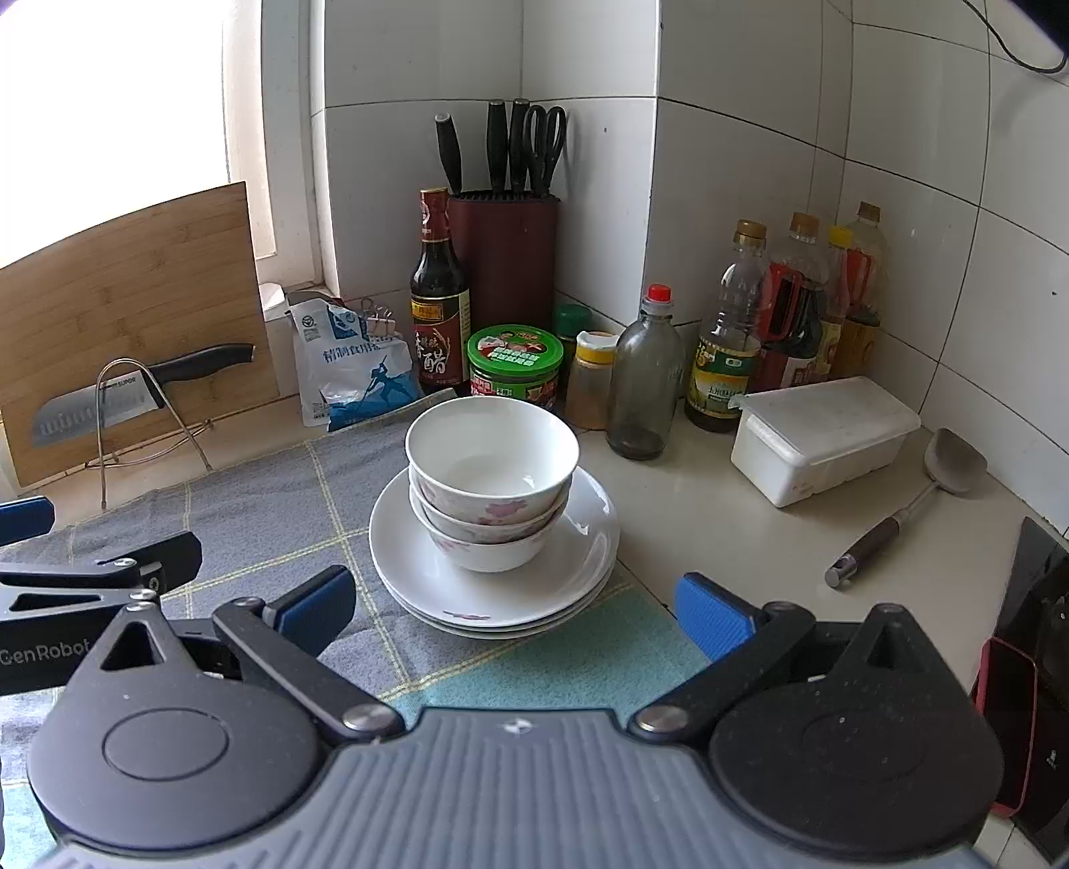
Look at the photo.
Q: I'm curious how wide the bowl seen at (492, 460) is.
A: 4.4 inches
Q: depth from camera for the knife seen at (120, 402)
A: 16.1 inches
